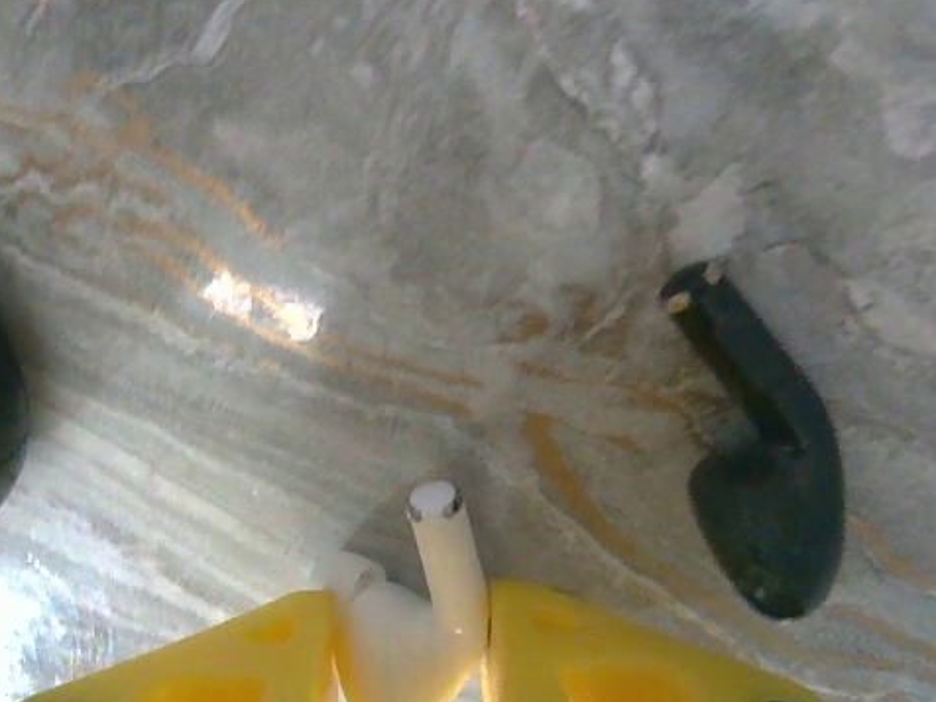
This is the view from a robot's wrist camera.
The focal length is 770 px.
Q: Report fingertip-to-white bud at (402, 665) range.
A: 0.8 cm.
Q: The gripper must shift which way to line up with the black bud at (765, 463), left or right?
A: Right.
